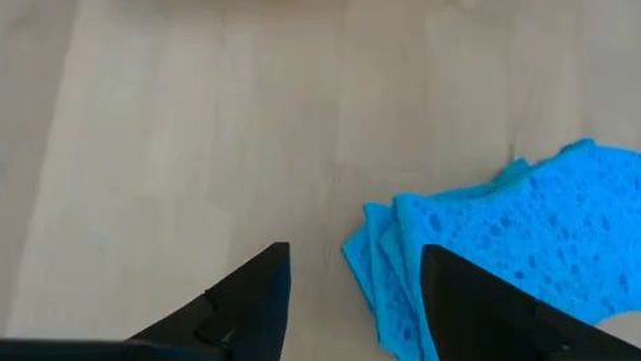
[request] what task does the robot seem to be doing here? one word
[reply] folding
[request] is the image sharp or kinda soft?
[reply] It's a bit soft, with fine detail blurred.
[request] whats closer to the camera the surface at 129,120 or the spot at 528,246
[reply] the spot at 528,246
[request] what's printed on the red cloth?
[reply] it's blue, with darker spots
